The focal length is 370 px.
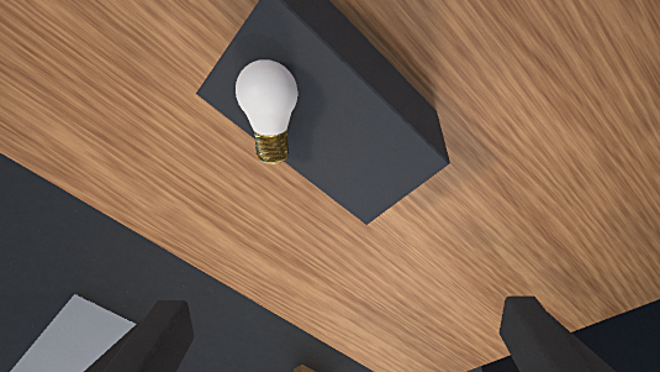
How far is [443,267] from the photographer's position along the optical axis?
290mm

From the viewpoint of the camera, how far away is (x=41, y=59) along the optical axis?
0.758 ft

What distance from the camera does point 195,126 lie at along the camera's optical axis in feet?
0.80

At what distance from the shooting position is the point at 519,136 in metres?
0.22

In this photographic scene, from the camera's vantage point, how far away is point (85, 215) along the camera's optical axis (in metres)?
1.63

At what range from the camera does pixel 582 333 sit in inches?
19.45

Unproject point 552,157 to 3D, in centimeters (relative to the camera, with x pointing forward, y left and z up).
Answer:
(22.3, -14.0, 1.8)

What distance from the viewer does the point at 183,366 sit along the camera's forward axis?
2336mm

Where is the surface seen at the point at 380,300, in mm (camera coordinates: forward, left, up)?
(324, -46, -104)

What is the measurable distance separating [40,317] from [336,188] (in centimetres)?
269.3

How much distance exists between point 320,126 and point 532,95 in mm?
128

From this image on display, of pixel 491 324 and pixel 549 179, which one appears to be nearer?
pixel 549 179

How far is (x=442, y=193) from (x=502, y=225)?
0.178 ft

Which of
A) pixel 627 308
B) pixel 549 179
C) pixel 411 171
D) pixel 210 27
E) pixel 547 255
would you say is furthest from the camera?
pixel 627 308

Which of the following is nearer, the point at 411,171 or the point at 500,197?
the point at 411,171

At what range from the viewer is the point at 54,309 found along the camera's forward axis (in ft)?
6.91

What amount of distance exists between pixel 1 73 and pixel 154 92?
95 mm
